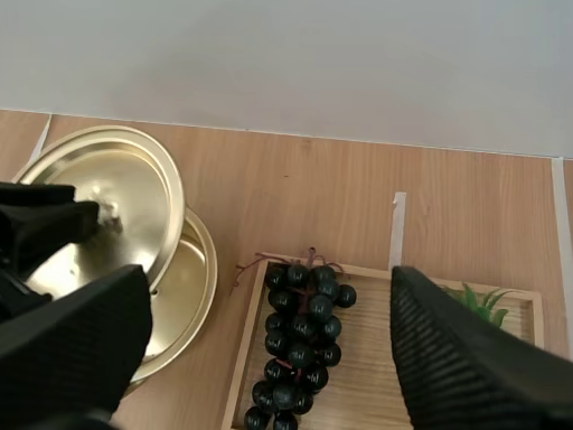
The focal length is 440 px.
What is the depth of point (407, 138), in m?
0.486
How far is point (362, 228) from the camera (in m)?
0.460
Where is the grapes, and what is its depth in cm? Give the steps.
Position in the image: (299, 342)
Edges: (264, 339), (340, 350)
Apparent span = sqrt((340 - 264)^2 + (350 - 339)^2) = 77 px
True span: about 6.6 cm
Distance from the camera = focal length * true span / apparent span = 440 * 6.6 / 77 = 37.7 cm
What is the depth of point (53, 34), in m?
0.414
